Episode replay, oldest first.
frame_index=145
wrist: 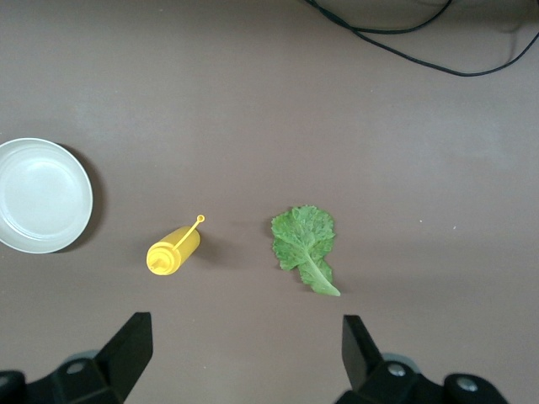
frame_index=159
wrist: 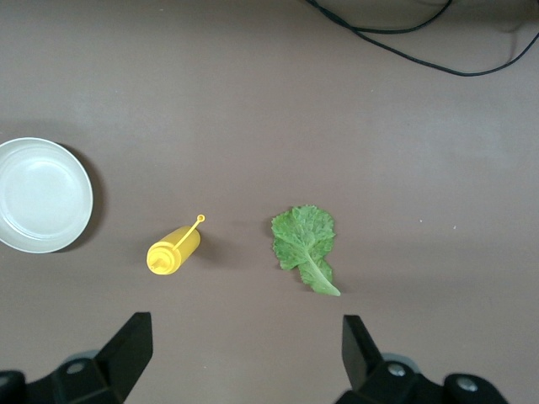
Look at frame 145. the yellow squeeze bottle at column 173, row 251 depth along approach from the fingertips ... 279 mm
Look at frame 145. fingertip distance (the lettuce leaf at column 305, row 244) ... 411 mm
